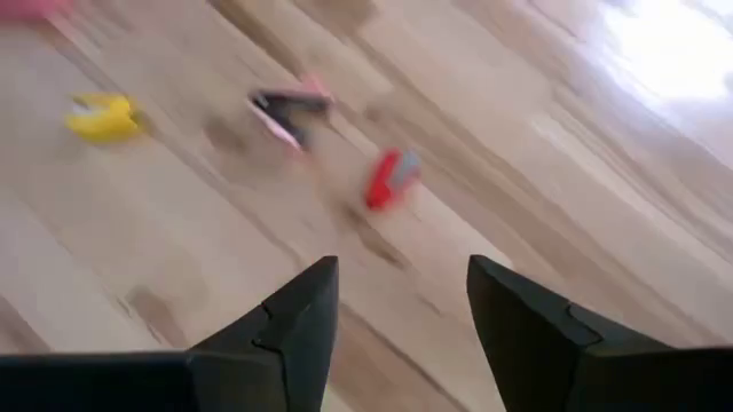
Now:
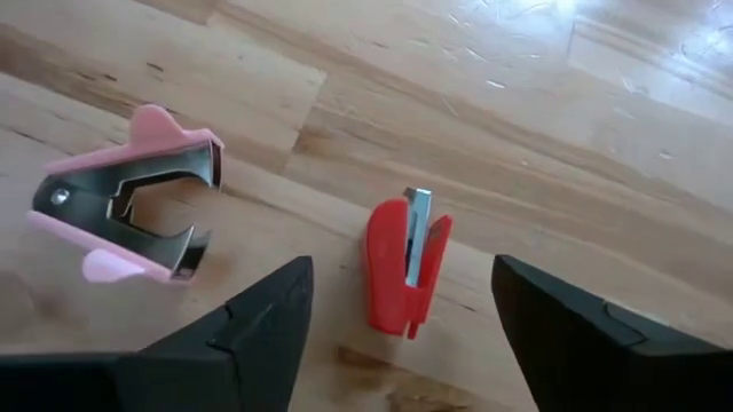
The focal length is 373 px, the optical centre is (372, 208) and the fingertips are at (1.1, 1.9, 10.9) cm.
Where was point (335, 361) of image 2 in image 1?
[343, 212]
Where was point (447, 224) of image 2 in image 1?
[419, 173]
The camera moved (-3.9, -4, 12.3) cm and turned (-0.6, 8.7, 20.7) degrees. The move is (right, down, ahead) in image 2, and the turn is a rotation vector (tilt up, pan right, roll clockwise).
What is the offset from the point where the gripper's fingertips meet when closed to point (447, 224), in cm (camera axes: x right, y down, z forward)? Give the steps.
Same point in image 1: (419, 173)
Lens distortion: small
With the camera's turn undone = (419, 173) rotated by (0.6, -8.7, -20.7) degrees = (347, 165)
Parallax in x = 347 - 447 = -100 px
Pixels from centre = 347 - 372 = -25 px
Depth = (focal length × move right - pixels from centre × move ahead) / parallax = (373 × (-3.9) - (-25) × 12.3) / (-100) = (-1454.7 - (-307.5)) / (-100) = -1147.2 / (-100) = 11.5 cm
Right of the camera = (x - centre x) × depth / focal length = (447 - 372) × 11.5 / 373 = 2.3 cm
Down from the camera = (y - centre y) × depth / focal length = (224 - 208) × 11.5 / 373 = 0.5 cm
From the fingertips = (right, down, depth) - fingertips = (2.3, 0.5, 11.5) - (1.1, 1.9, 10.9) = (1.2, -1.4, 0.6) cm
Between the fingers? maybe
